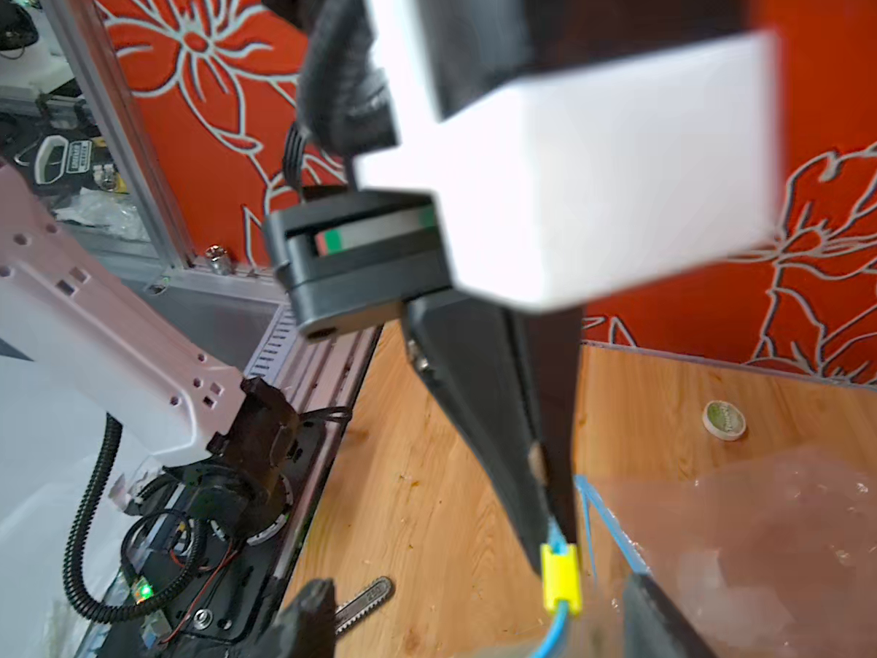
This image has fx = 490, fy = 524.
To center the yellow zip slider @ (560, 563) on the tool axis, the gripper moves 21 mm to the right and 25 mm down.
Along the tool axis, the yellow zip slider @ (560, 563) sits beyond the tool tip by 30 mm.
